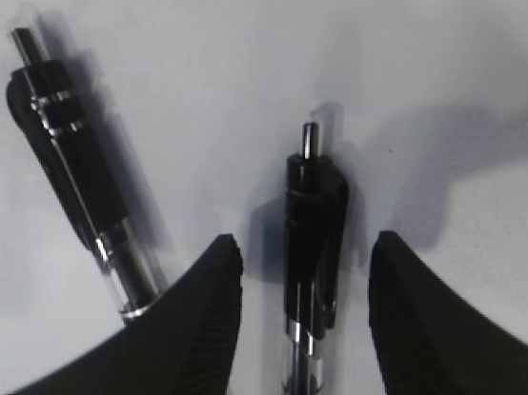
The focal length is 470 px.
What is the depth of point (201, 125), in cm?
12.0
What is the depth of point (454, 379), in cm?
6.2
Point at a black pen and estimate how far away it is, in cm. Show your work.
Location: (318, 190)
Opposite edges: (285, 257), (338, 259)
Apparent size = sqrt((338 - 285)**2 + (259 - 257)**2) = 53 px
Physical size ~ 1.4 cm
Depth = focal length * physical size / apparent size = 470 * 1.4 / 53 = 12.4 cm
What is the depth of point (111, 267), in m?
0.12
